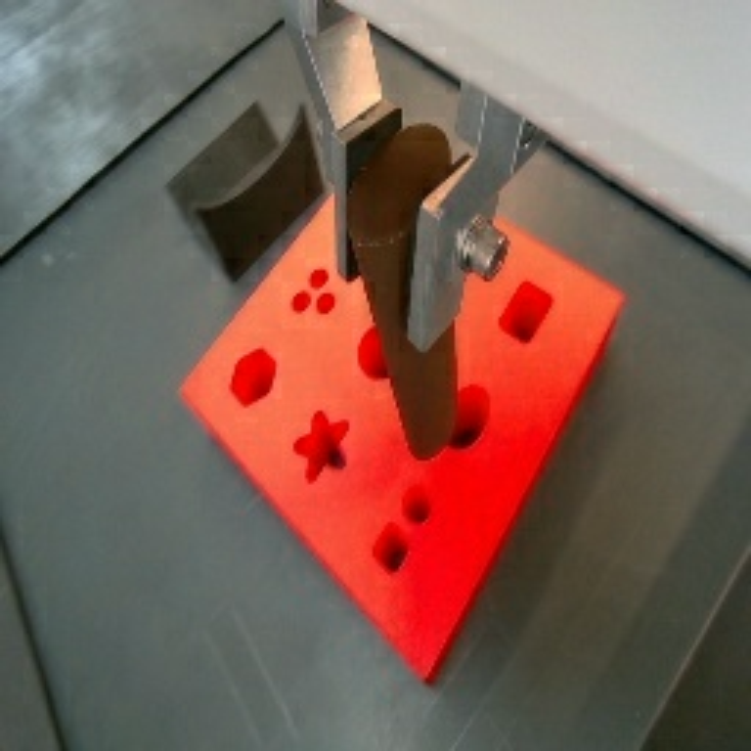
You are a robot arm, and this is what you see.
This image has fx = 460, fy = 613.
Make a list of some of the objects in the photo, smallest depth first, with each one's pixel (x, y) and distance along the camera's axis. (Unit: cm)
- red shape sorting board: [294, 388], 32.1 cm
- dark gray curved block: [247, 186], 39.9 cm

